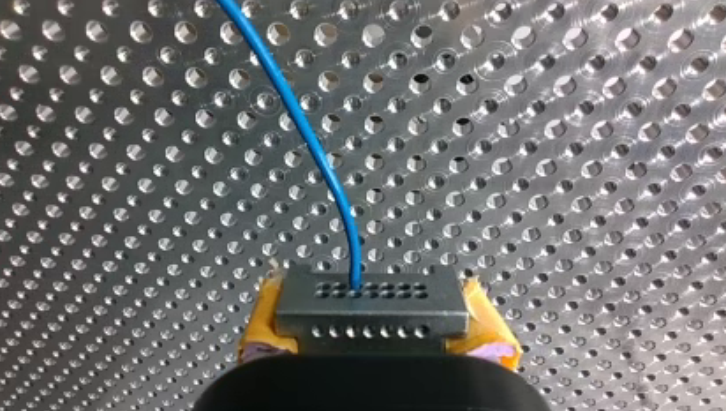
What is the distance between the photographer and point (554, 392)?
345mm

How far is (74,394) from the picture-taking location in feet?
1.347

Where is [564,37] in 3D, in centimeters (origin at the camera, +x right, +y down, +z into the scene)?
(8.0, -6.6, 21.4)

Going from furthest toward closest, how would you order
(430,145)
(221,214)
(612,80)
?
(221,214) → (430,145) → (612,80)

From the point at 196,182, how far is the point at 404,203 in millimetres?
108

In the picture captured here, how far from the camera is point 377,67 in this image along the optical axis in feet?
0.751

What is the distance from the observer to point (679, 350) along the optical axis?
31.1 centimetres

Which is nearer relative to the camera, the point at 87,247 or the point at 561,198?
the point at 561,198

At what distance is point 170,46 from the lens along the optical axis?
0.764 feet

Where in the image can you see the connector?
[370, 302]

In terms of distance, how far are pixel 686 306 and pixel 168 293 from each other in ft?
0.983

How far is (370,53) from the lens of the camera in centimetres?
22.5

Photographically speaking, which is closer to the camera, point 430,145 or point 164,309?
point 430,145

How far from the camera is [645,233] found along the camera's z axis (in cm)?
26.4

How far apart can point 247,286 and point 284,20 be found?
161 millimetres

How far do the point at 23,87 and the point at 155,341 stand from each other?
0.608 ft

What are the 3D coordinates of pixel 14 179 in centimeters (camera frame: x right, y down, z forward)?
(-18.6, -1.4, 28.6)

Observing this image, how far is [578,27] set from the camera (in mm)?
211
